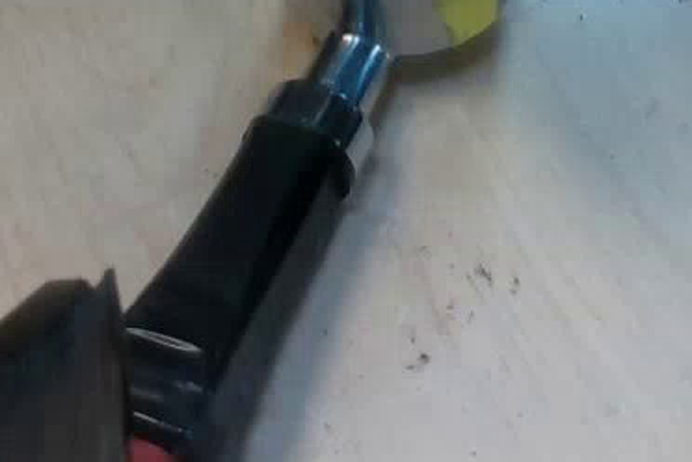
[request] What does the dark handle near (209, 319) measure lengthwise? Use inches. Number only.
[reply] 2.8
